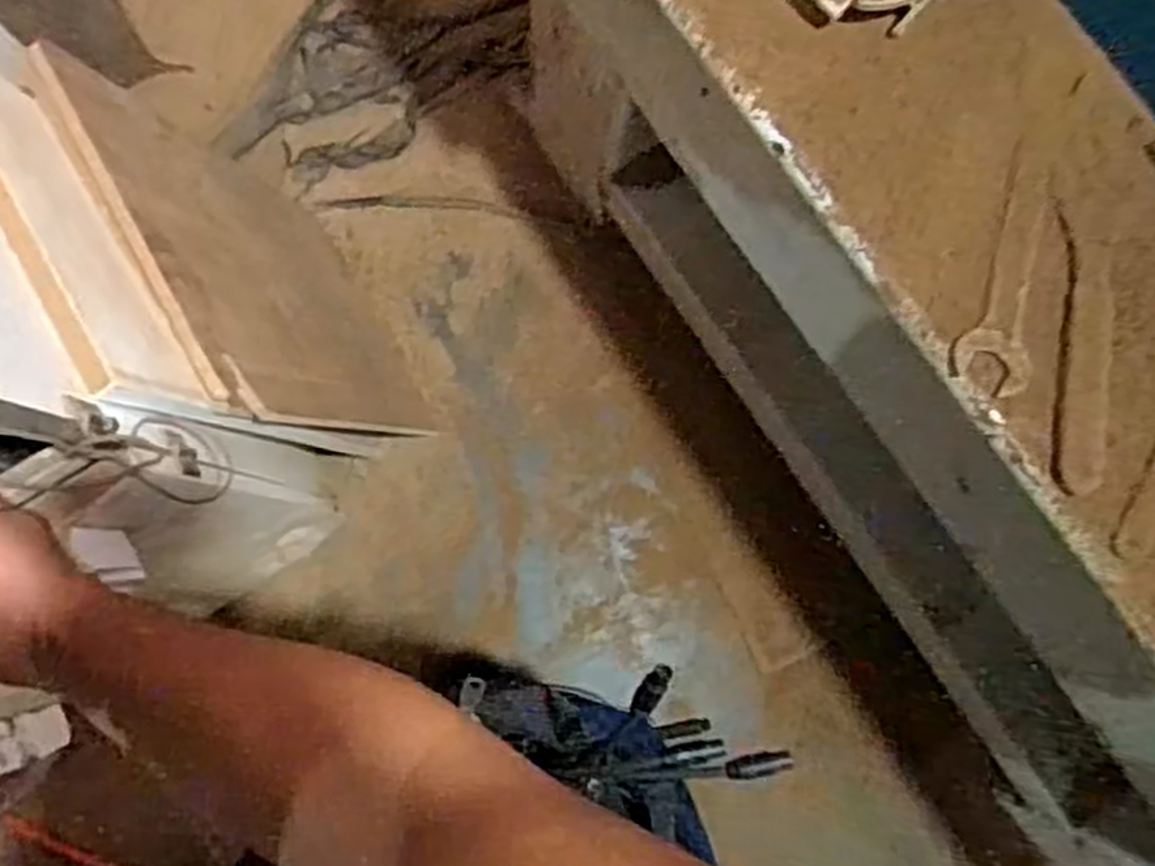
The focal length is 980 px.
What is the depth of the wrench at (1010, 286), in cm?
75.4
